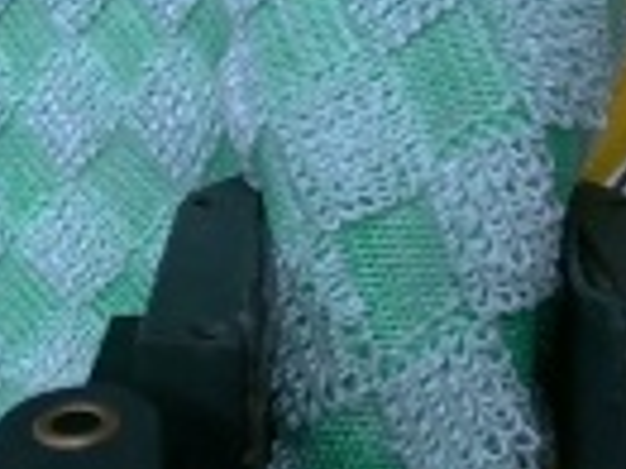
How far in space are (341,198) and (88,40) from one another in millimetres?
52

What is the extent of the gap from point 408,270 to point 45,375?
0.057 meters

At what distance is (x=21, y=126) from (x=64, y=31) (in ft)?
0.045

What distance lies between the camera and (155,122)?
114 millimetres

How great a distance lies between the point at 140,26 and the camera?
0.385 feet

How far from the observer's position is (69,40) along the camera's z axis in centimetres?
12.6

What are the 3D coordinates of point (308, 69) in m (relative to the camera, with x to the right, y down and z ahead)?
(0.000, -0.014, 0.090)

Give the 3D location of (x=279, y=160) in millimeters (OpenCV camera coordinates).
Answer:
(-3, -6, 90)

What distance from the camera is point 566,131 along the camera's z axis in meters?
0.085

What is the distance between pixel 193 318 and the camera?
0.075 m

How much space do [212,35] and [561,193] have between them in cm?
4.1

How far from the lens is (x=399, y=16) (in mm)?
87

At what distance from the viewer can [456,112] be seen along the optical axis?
0.084 meters

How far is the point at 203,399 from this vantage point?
0.073 metres

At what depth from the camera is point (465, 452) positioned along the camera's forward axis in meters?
0.081

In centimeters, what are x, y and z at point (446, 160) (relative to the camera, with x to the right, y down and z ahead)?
(1.1, -0.6, 8.4)
